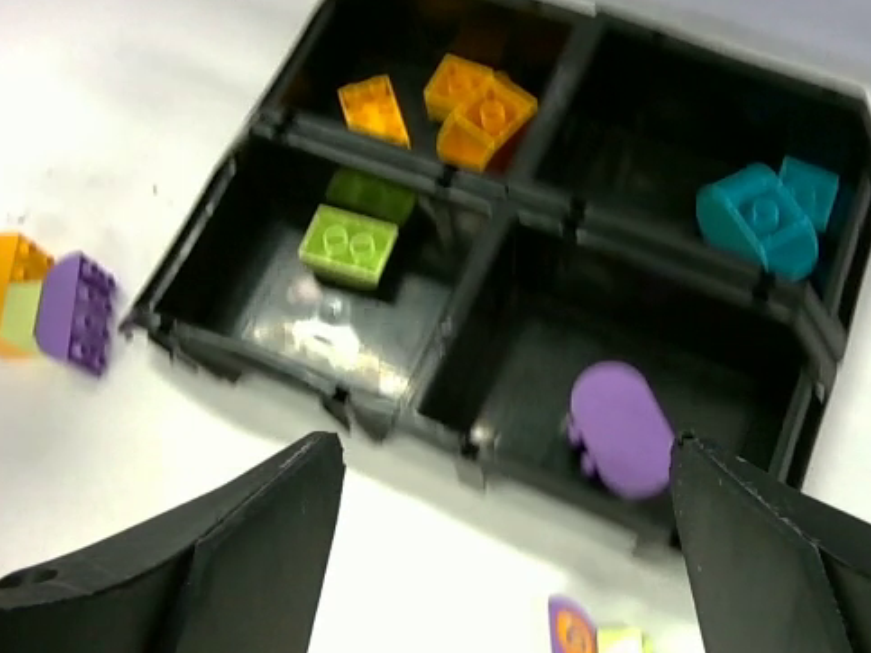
The lateral shift required before the jaws line up with the rounded purple brick at pixel 623,424 is 5.6 centimeters right.
Lining my fingers up with the black four-compartment tray at pixel 541,266 takes a sideways move of 1.8 centimeters right.
The camera is separated from the rounded purple brick at pixel 623,424 by 33.3 centimeters.
Projected onto the approach axis, the distance from the fingertips to the black four-compartment tray at pixel 541,266 comes to 18.2 centimeters.
